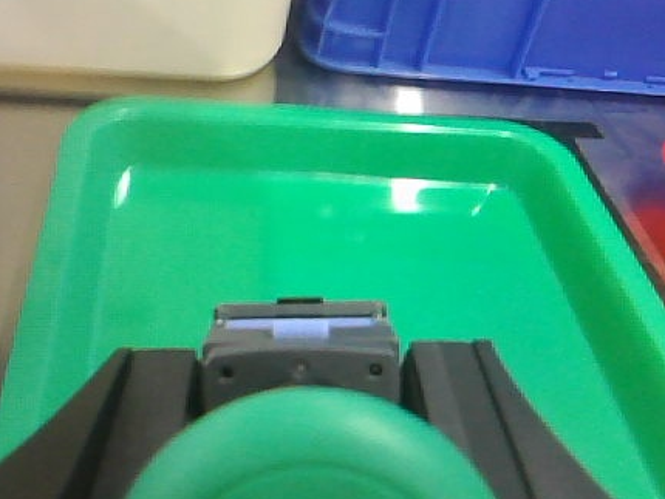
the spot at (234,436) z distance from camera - 77 millimeters.
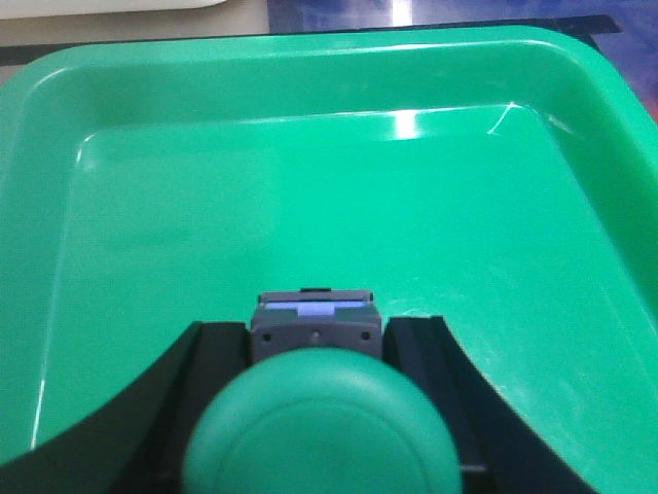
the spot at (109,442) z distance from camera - 70 millimeters.
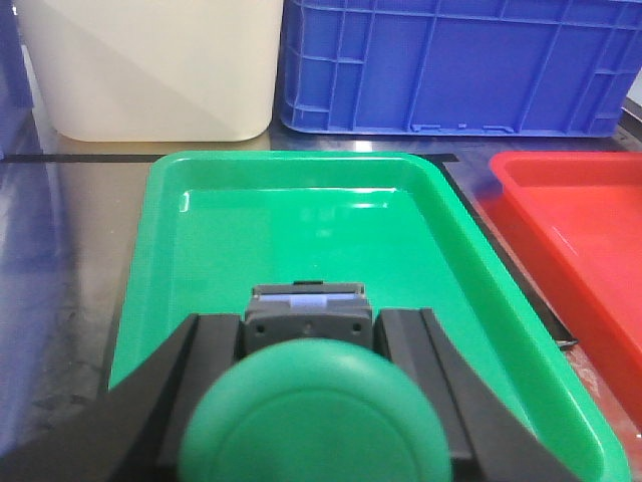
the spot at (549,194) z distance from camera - 507 millimeters.
